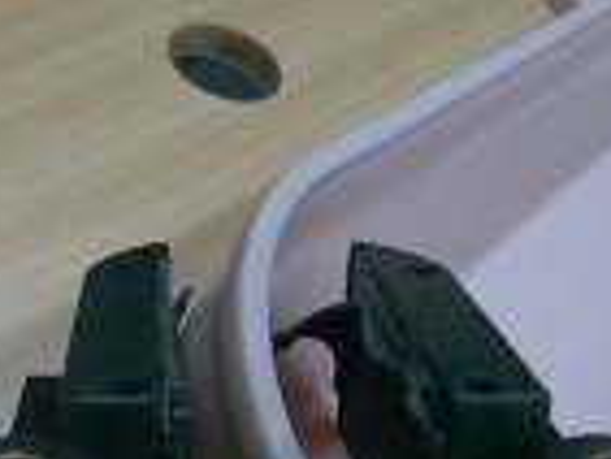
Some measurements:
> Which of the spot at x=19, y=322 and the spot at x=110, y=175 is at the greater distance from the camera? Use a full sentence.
Of the spot at x=19, y=322 and the spot at x=110, y=175, the camera is farther from the spot at x=110, y=175.
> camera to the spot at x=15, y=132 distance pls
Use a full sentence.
Measured from the camera, the spot at x=15, y=132 is 32.7 cm away.
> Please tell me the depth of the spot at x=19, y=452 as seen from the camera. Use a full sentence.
The z-distance from the camera to the spot at x=19, y=452 is 7.3 cm.
